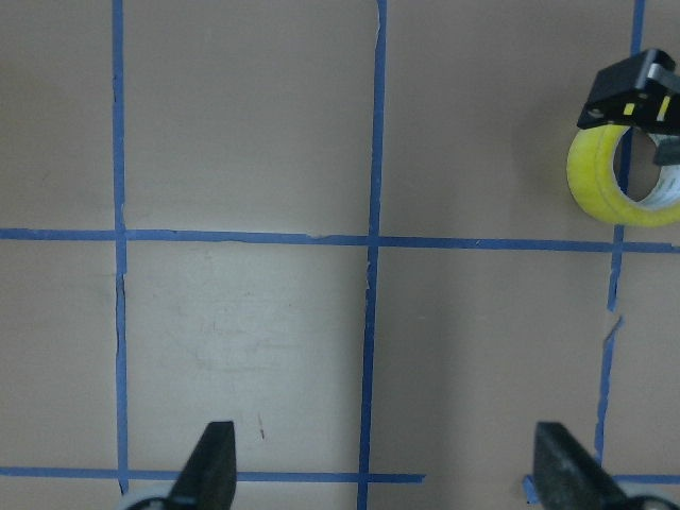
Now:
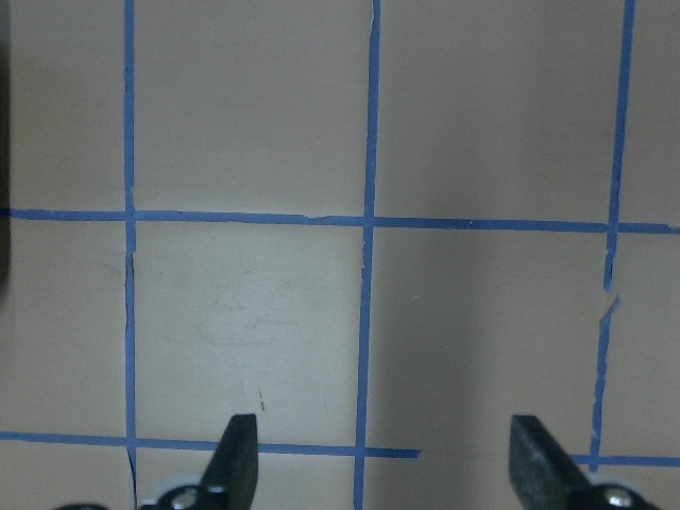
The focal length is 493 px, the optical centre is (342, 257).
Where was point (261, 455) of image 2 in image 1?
[262, 483]
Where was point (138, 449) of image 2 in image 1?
[130, 481]
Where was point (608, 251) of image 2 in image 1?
[612, 270]
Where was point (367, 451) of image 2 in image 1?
[370, 477]
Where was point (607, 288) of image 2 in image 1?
[611, 308]
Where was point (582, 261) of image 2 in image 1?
[588, 281]
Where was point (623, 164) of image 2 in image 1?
[628, 183]
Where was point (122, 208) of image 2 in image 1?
[112, 227]
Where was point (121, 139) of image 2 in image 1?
[110, 154]
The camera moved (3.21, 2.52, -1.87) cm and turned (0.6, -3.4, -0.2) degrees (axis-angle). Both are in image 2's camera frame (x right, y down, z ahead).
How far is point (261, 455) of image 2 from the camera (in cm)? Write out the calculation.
Match in image 1: (262, 483)
Lens distortion: small
With the camera's turn undone = (262, 483) rotated by (-0.6, 3.4, 0.2) degrees = (291, 487)
Parallax in y = 487 - 455 = 32 px
Pixels from centre = 487 - 257 = 230 px
Depth = (focal length * move down - pixels from centre * move ahead) / parallax = (493 * 2.52 - 230 * (-1.87)) / 32 = (1242.36 - (-430.1)) / 32 = 1672.46 / 32 = 52.3 cm
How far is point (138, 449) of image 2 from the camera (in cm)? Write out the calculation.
Match in image 1: (130, 481)
Lens distortion: small
With the camera's turn undone = (130, 481) rotated by (-0.6, 3.4, 0.2) degrees = (162, 481)
Parallax in y = 481 - 449 = 32 px
Pixels from centre = 481 - 257 = 224 px
Depth = (focal length * move down - pixels from centre * move ahead) / parallax = (493 * 2.52 - 224 * (-1.87)) / 32 = (1242.36 - (-418.88)) / 32 = 1661.24 / 32 = 51.9 cm
